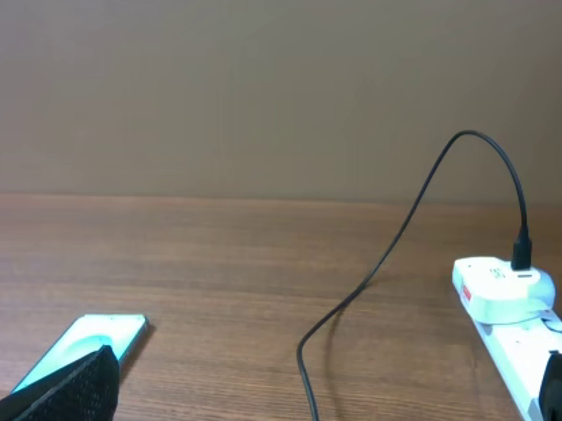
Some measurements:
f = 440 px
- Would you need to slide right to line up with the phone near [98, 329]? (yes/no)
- no
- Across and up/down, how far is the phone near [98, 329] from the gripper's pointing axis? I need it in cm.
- Go 20.6 centimetres left and 18.2 centimetres down.
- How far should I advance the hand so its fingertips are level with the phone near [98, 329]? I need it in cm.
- 23.4 centimetres more.
